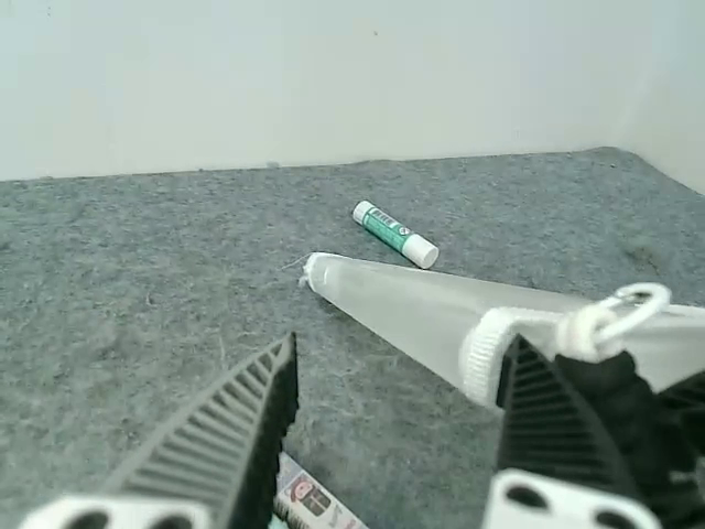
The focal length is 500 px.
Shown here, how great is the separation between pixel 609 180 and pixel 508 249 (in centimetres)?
18.5

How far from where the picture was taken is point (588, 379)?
4.13 inches

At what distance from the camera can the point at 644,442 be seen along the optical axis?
0.322 ft

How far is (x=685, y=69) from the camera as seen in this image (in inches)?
21.02

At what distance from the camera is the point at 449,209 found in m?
0.429

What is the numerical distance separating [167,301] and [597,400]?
256mm

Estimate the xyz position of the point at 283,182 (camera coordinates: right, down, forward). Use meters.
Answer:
(-0.058, -0.074, 0.424)

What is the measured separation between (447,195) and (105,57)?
298mm

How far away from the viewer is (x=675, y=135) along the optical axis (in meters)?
0.554

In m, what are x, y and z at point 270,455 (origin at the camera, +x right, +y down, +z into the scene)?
(-0.016, 0.036, 0.096)

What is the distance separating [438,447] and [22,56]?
0.388m

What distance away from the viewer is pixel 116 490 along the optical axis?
7.7cm

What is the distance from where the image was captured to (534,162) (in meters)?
0.514

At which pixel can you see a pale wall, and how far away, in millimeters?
(332, 66), 446 millimeters

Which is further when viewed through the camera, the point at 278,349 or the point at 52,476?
the point at 52,476

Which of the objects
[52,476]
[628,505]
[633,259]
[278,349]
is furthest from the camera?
[633,259]

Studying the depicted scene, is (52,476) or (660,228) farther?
(660,228)

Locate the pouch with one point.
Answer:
(424, 312)

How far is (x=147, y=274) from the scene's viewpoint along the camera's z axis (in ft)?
1.034
